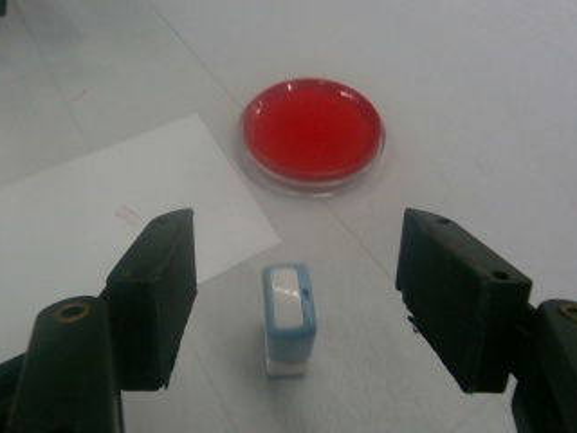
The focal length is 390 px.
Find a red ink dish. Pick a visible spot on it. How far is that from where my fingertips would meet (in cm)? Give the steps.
Where the fingertips would meet: at (293, 246), depth ≈ 11.2 cm
Red ink dish: at (312, 123), depth ≈ 21.7 cm
Ahead = object depth − fingertip depth = 21.7 − 11.2 = 10.5 cm
Right of the fingertips ≈ 1.9 cm
Down from the fingertips ≈ -6.0 cm
Total distance = √(ahead² + right² + down²) = √(10.5² + 1.9² + (-6.0)²) = 12.2 cm
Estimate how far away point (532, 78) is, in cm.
25.3
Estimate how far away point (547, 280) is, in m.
0.18
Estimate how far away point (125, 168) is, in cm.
21.8
